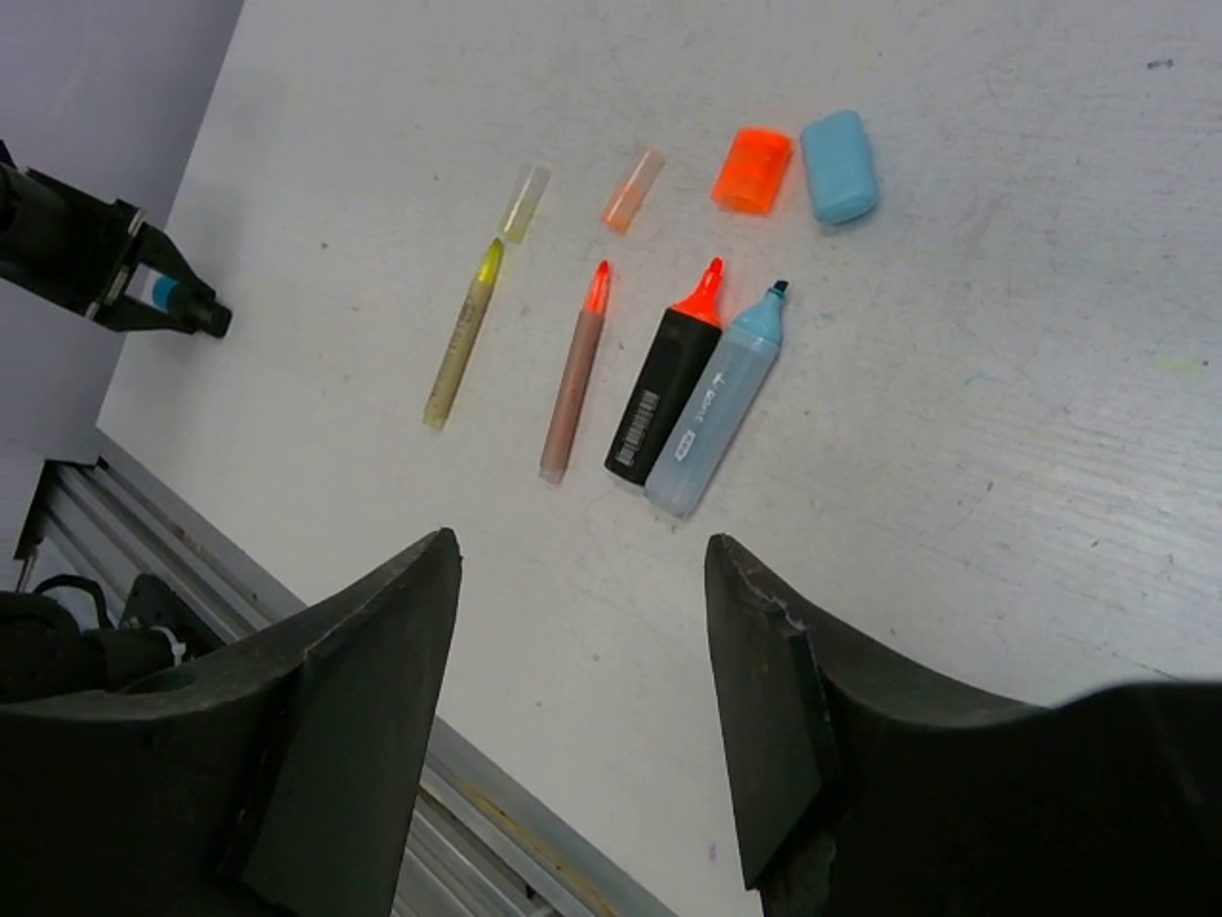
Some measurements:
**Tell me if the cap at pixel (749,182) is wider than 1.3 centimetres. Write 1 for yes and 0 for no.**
1

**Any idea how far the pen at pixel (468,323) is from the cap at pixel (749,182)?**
16 centimetres

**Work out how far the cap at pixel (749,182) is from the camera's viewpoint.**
31 centimetres

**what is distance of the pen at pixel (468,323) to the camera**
40 centimetres

